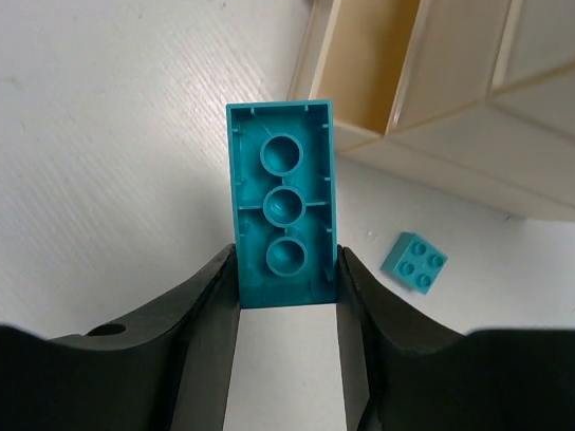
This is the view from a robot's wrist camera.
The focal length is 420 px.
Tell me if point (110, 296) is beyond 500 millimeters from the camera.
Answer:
No
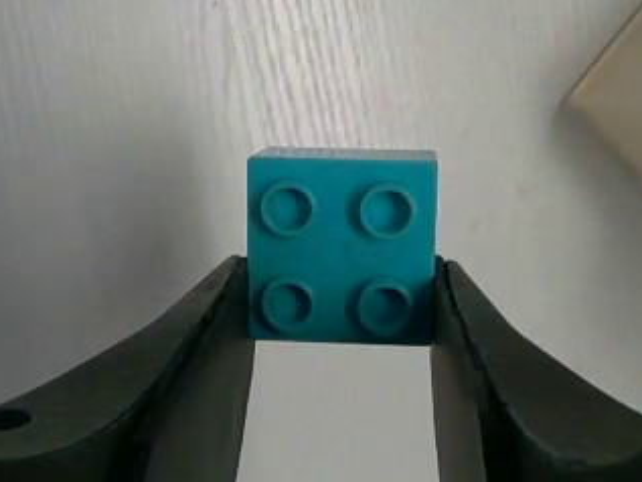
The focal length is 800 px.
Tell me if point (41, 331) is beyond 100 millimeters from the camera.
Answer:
Yes
